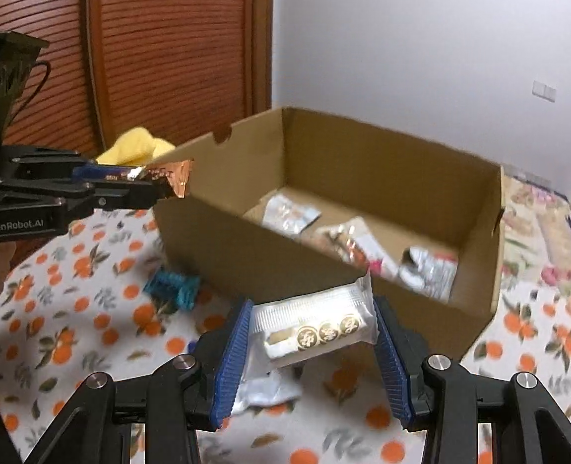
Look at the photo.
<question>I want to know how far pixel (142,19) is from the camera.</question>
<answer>68.1 cm</answer>
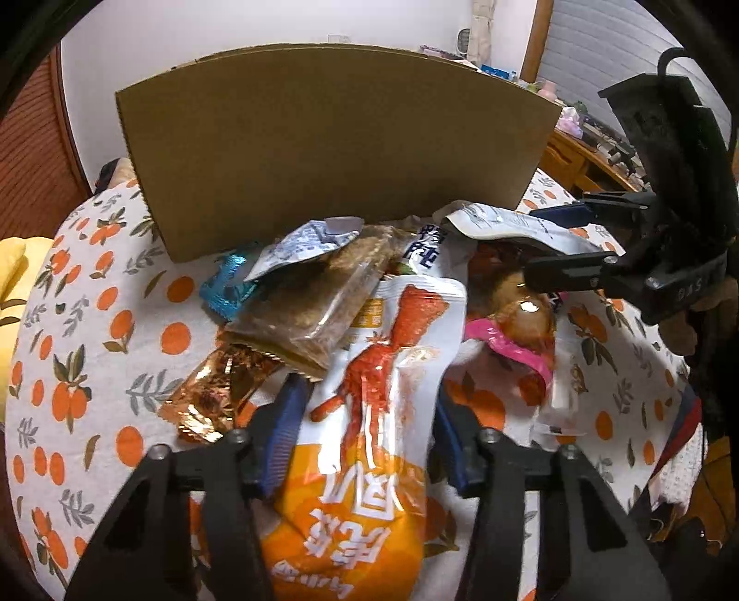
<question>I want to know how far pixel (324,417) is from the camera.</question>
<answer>11.1 cm</answer>
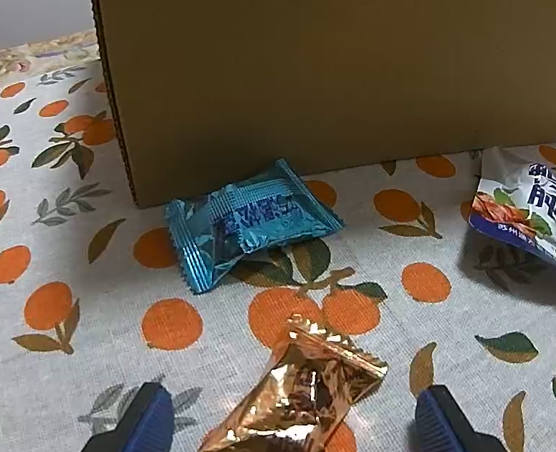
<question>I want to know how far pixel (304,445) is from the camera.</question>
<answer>9.5 cm</answer>
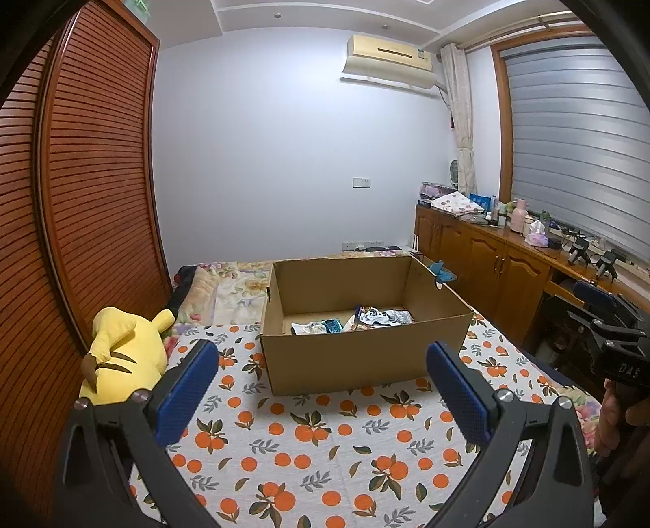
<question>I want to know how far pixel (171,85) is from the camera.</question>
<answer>144.1 cm</answer>
